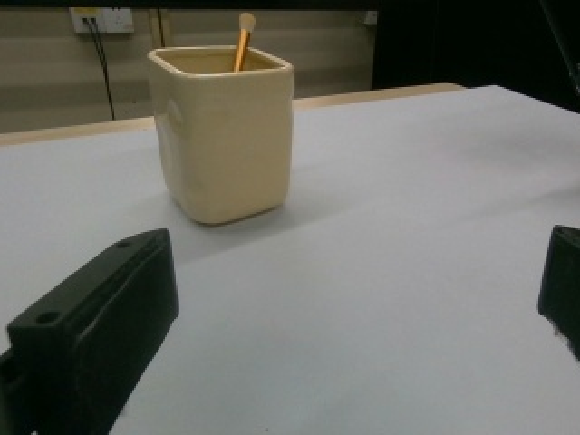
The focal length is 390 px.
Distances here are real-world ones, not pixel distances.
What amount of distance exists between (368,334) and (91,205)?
0.234 m

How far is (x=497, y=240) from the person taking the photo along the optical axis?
294mm

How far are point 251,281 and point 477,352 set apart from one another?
0.452ft

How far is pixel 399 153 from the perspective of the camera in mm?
422

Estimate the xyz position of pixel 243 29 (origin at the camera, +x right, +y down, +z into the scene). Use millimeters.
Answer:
(-35, -144, 305)

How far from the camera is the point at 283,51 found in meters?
1.653

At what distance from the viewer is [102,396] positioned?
0.218 feet

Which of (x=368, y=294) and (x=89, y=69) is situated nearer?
(x=368, y=294)

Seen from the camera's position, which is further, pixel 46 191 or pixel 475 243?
pixel 46 191

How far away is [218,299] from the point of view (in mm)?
236

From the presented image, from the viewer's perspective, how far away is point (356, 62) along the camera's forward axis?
6.126ft

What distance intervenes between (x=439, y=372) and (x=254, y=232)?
156mm

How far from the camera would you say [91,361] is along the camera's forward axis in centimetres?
6.4

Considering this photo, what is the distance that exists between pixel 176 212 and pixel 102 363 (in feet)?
0.831

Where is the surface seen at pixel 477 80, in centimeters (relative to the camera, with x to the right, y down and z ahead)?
(65.0, -47.4, 131.1)

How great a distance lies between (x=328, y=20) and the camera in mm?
1682

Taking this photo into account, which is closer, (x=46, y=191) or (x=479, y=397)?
(x=479, y=397)

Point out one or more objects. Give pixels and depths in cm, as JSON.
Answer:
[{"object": "cup", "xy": [223, 131], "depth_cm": 25.4}]
